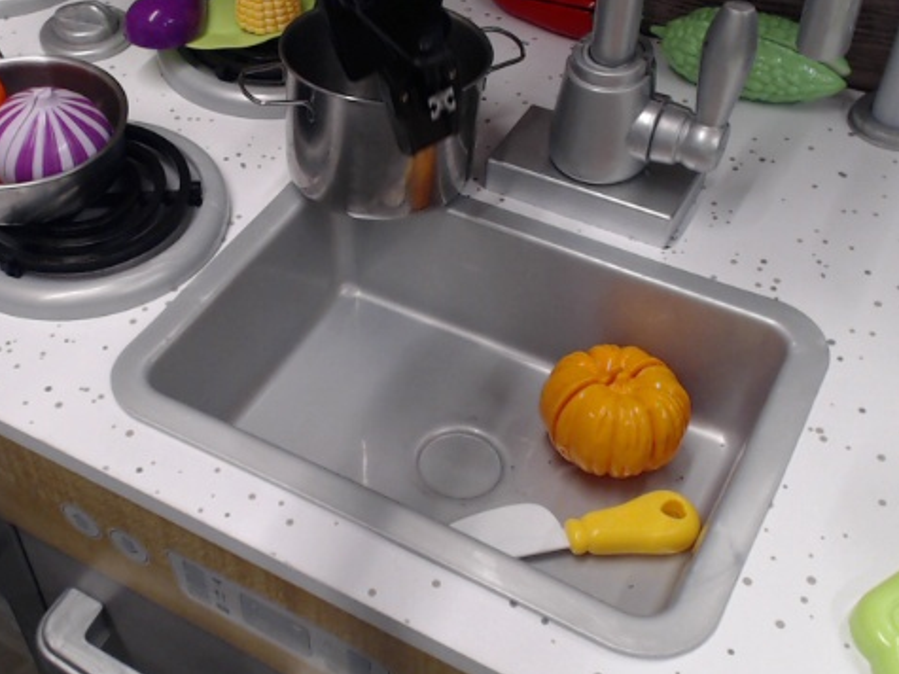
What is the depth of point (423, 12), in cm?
42.2
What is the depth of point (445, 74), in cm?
43.0
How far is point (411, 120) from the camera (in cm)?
44.1
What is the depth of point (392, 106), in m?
0.445
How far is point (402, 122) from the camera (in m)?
0.443
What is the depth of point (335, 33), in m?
0.486
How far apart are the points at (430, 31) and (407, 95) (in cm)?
2.6
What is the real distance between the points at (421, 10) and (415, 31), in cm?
1.0
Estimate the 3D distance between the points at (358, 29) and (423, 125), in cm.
6.0
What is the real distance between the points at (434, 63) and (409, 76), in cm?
2.0
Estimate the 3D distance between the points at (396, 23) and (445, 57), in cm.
2.6
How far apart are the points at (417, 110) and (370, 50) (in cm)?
7.7
